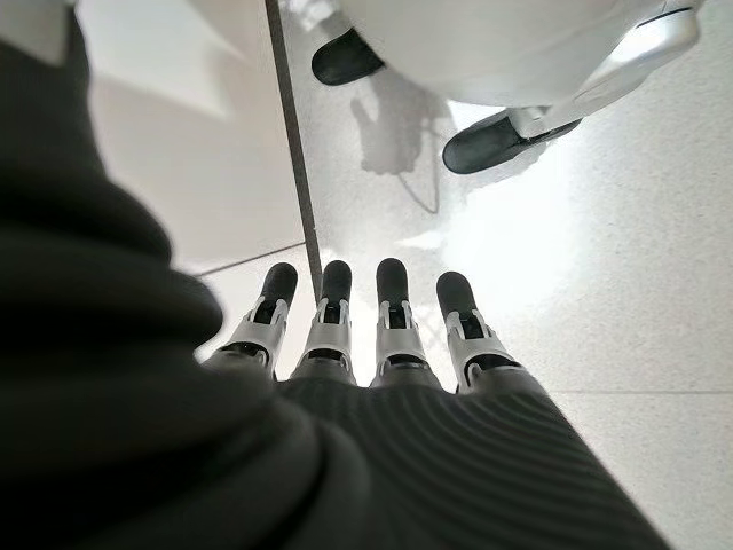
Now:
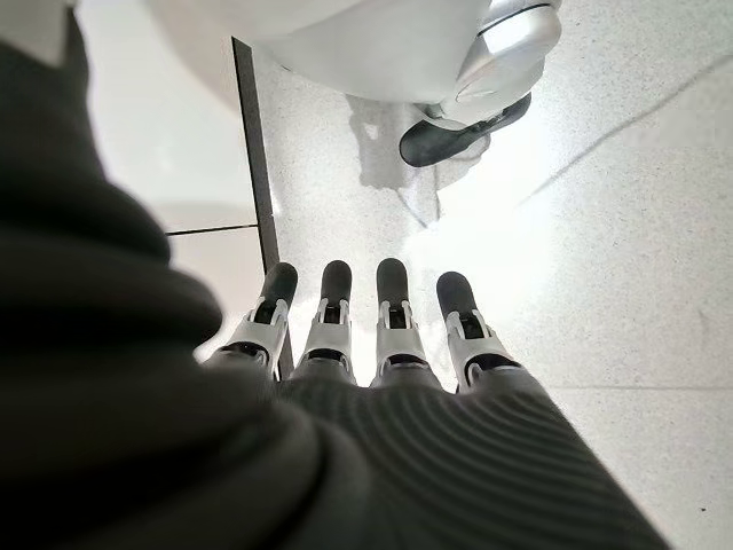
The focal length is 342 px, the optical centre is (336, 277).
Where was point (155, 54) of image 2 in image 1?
[213, 91]
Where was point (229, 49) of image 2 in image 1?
[273, 73]
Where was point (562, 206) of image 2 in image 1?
[615, 213]
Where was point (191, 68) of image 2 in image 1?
[244, 98]
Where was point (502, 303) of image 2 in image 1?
[552, 311]
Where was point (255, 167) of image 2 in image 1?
[300, 186]
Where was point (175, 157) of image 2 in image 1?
[236, 189]
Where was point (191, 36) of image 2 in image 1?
[242, 66]
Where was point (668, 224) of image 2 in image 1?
[724, 229]
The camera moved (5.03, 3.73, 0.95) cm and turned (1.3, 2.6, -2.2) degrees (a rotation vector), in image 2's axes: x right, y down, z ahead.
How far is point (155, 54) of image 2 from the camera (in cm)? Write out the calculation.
Match in image 1: (213, 91)
Lens distortion: small
Without the rotation = (213, 91) rotated by (-1.3, -2.6, 2.2) degrees = (204, 93)
Shift in x = 204 - 155 = 49 px
Pixels from centre = 204 - 336 = -132 px
Depth = (focal length × move right - pixels from centre × move ahead) / shift = (342 × 5.03 - (-132) × 0.95) / 49 = (1720.26 - (-125.4)) / 49 = 1845.66 / 49 = 37.7 cm
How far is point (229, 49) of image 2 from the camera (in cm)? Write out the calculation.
Match in image 1: (273, 73)
Lens distortion: small
Without the rotation = (273, 73) rotated by (-1.3, -2.6, 2.2) degrees = (265, 79)
Shift in x = 265 - 229 = 36 px
Pixels from centre = 265 - 336 = -71 px
Depth = (focal length × move right - pixels from centre × move ahead) / shift = (342 × 5.03 - (-71) × 0.95) / 36 = (1720.26 - (-67.45)) / 36 = 1787.71 / 36 = 49.7 cm
